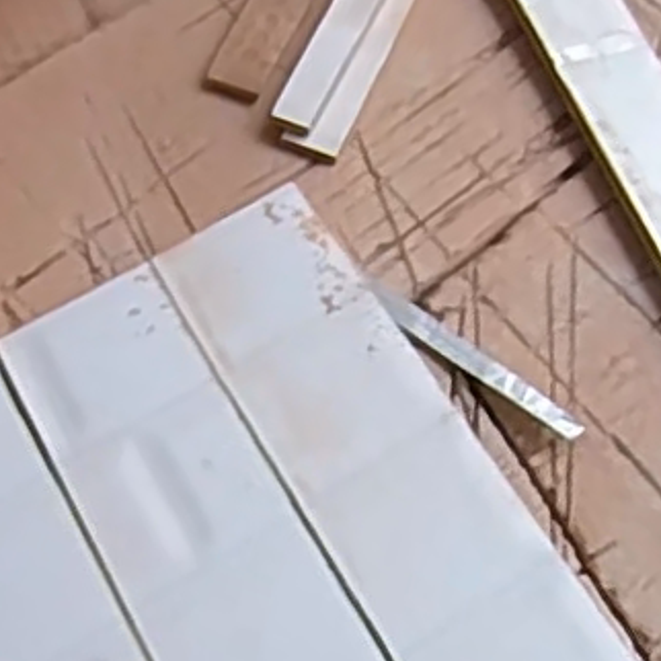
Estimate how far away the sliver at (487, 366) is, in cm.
46.6
